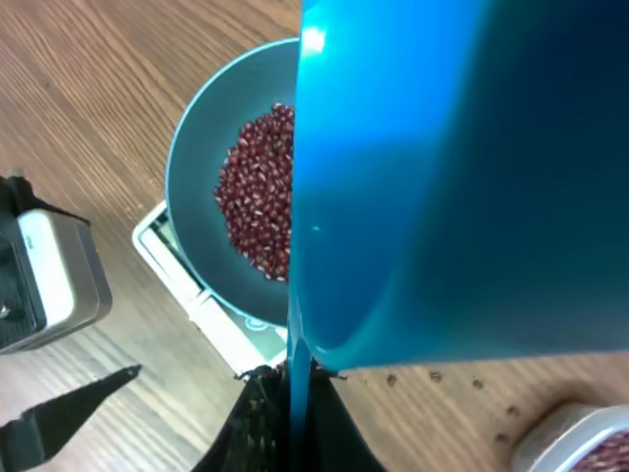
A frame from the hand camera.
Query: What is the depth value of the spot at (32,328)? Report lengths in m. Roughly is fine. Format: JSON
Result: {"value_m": 0.13}
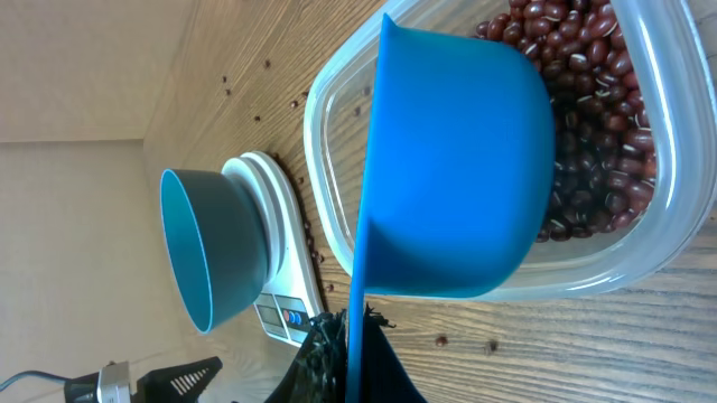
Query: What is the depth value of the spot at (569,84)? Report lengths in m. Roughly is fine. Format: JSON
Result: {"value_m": 0.12}
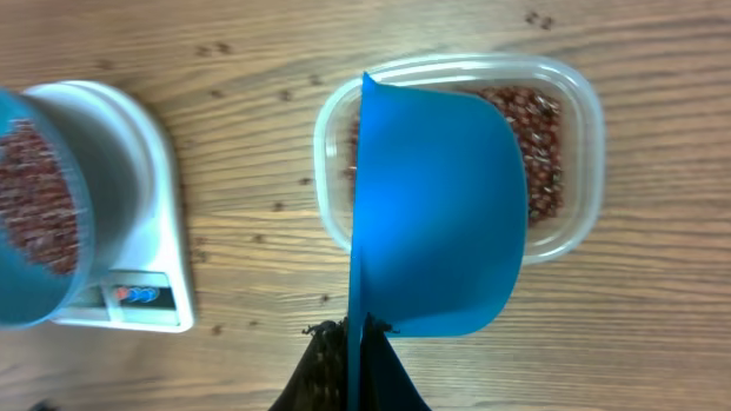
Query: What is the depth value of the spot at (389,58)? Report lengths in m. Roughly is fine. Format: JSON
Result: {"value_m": 0.28}
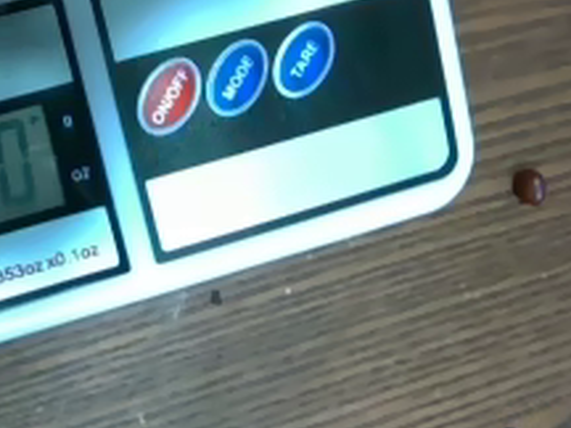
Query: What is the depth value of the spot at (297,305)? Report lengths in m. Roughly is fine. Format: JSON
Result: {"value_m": 0.20}
